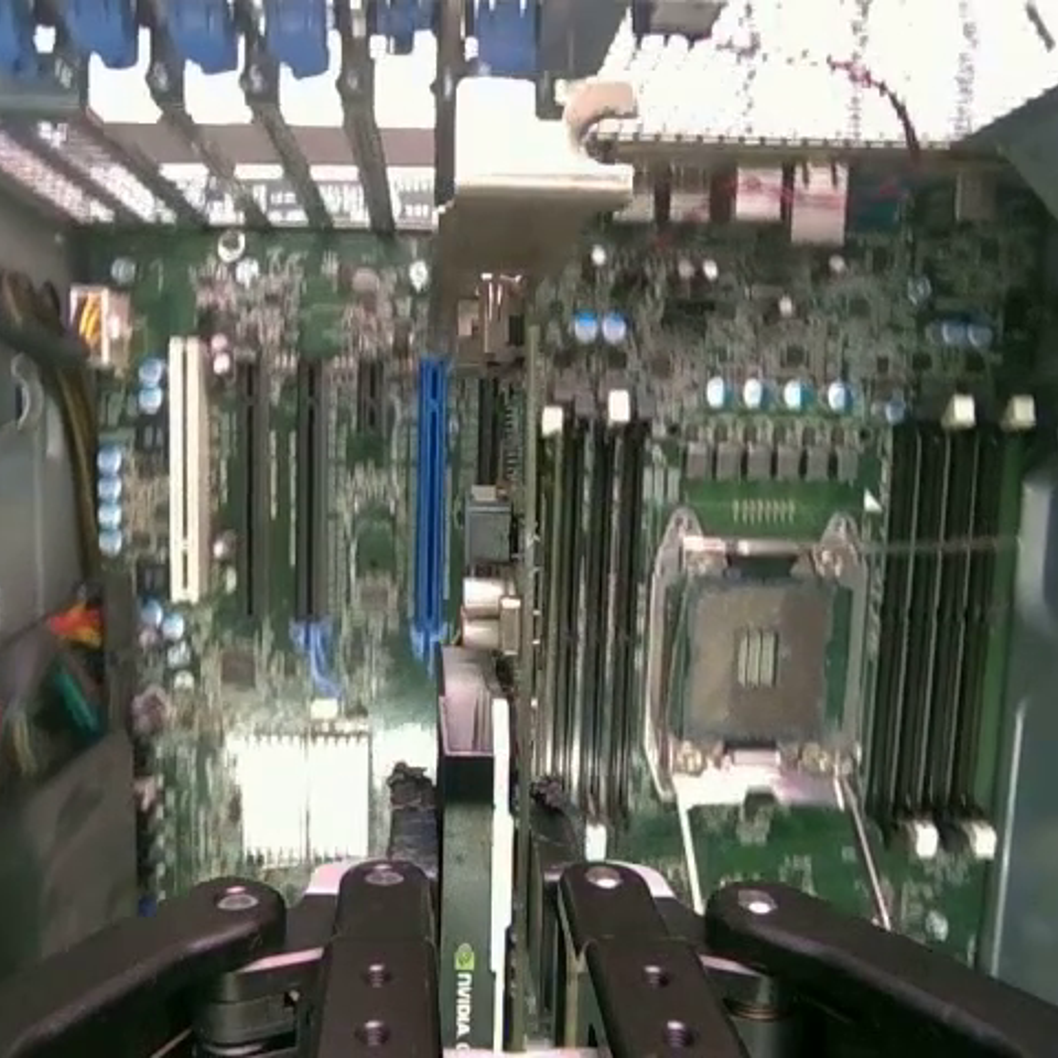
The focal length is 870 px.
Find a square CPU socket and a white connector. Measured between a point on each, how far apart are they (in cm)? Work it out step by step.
Square CPU socket: at (759, 638), depth ≈ 30.5 cm
White connector: at (190, 472), depth ≈ 28.6 cm
Gap across the image ≈ 20.3 cm
Depth gap = 30.5 − 28.6 = 1.9 cm
Distance = √(gap across the image² + depth gap²) = √(20.3² + 1.9²) = 20.4 cm
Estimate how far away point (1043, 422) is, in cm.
28.9
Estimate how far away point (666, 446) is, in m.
0.30
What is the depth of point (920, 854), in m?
0.31
